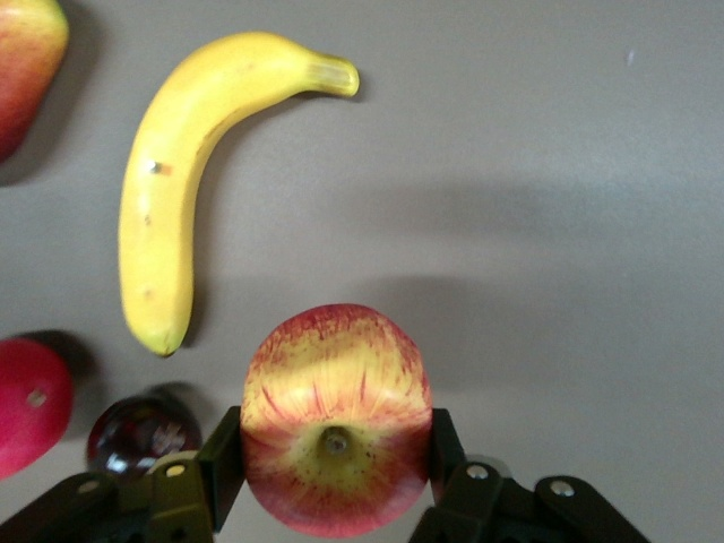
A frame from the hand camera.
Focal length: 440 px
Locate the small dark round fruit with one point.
<141, 430>

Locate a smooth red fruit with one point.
<29, 403>

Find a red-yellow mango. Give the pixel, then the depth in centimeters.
<26, 57>, 21 centimetres

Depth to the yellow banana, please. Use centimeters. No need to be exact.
22 centimetres

